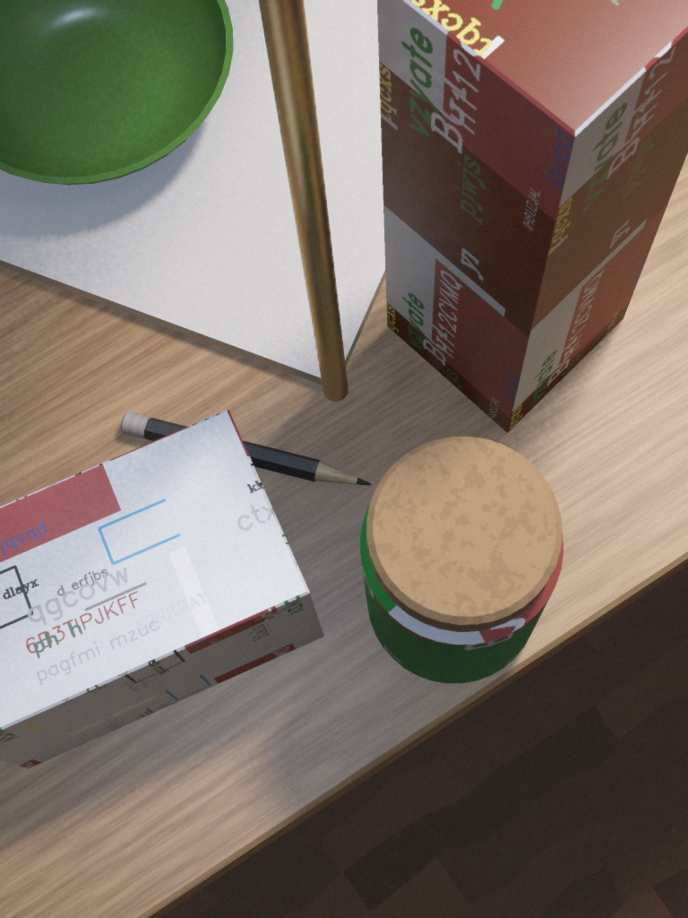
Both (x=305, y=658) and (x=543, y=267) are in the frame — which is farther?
(x=305, y=658)

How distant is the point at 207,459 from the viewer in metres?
0.412

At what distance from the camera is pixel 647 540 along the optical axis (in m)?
0.474

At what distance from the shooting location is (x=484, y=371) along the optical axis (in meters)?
0.459

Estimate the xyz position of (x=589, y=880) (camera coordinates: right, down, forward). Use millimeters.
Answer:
(211, 362, 1077)

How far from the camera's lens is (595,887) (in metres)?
1.076

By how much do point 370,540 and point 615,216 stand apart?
0.122 m

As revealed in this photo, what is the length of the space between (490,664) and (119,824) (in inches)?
5.74

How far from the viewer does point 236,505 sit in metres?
0.407

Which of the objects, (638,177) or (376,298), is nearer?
(638,177)

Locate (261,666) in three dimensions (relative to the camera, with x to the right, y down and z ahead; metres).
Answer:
(-0.031, 0.077, 0.466)

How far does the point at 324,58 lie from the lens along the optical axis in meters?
0.541

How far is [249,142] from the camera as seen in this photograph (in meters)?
0.530

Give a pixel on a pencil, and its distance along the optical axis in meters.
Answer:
(256, 452), 0.484 meters

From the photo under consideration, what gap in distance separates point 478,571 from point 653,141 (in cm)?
13.1

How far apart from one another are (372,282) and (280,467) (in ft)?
0.281

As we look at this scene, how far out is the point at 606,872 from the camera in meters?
1.079

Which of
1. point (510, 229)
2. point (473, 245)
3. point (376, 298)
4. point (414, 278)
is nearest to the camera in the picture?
point (510, 229)
